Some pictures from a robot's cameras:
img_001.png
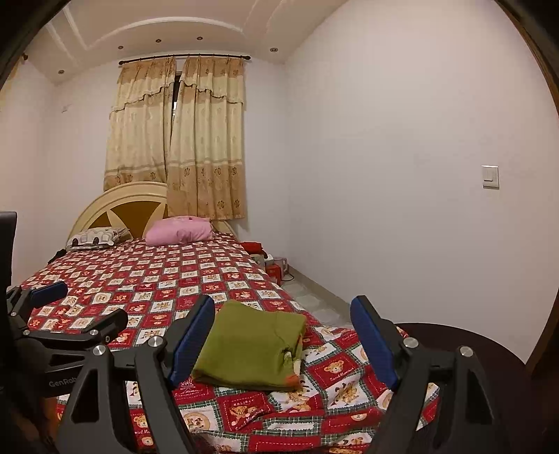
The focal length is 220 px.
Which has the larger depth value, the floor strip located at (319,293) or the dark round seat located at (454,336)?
floor strip

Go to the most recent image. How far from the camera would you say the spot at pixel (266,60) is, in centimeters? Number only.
211

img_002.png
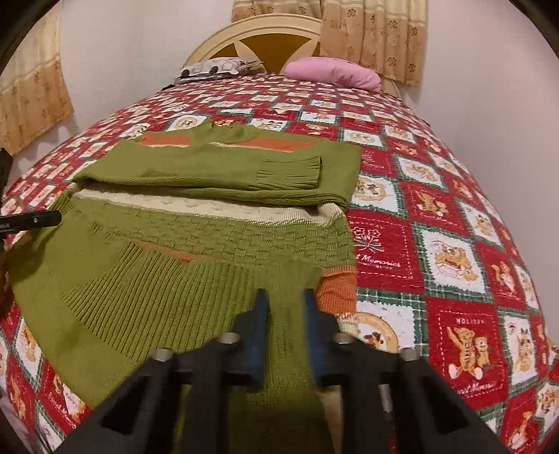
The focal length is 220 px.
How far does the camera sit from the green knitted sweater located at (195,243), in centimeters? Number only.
16

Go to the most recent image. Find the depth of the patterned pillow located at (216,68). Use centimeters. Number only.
116

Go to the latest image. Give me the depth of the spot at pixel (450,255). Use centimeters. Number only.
16

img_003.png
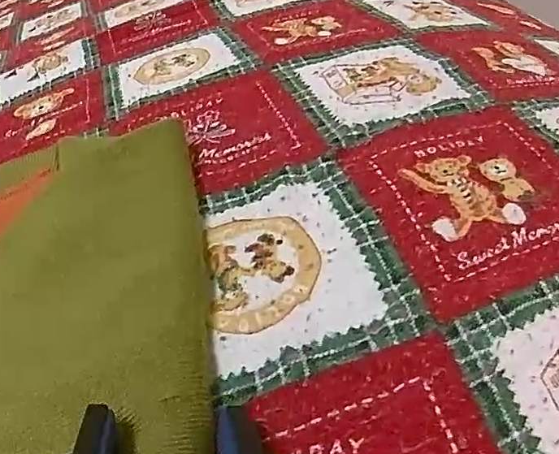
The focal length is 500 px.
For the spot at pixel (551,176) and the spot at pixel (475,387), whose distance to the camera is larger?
spot at pixel (551,176)

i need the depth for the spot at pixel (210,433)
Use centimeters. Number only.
11

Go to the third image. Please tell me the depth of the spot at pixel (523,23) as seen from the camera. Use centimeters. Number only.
34

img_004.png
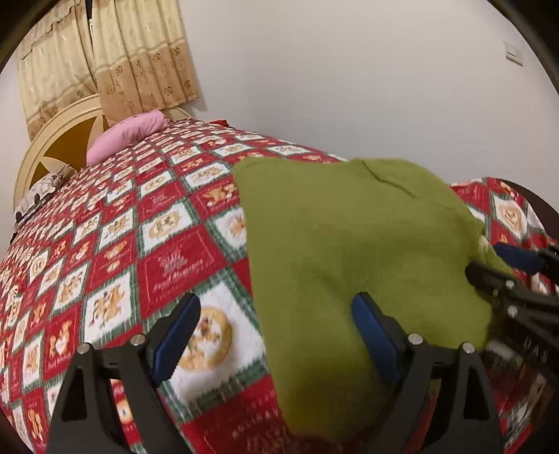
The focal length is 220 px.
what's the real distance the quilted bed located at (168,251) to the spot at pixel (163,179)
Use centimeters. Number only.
25

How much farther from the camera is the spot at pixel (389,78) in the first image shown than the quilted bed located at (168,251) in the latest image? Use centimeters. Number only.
76

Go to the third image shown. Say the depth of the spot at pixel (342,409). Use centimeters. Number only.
12

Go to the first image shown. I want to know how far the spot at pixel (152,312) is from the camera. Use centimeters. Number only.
53

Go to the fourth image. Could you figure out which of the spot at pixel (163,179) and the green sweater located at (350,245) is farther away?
spot at pixel (163,179)

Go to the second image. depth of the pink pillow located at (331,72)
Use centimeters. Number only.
94

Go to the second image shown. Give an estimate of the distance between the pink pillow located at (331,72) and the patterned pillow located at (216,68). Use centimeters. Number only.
76

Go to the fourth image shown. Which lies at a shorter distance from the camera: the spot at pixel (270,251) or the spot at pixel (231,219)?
spot at pixel (270,251)

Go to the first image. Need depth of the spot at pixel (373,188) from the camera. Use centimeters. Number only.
131

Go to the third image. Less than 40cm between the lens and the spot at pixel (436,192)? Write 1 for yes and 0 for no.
1

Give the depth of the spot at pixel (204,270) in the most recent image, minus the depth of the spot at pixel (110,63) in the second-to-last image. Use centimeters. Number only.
-15

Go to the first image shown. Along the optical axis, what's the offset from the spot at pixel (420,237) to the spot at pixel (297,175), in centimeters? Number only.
120

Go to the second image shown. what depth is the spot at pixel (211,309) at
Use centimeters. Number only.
12

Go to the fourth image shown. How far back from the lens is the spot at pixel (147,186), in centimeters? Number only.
38

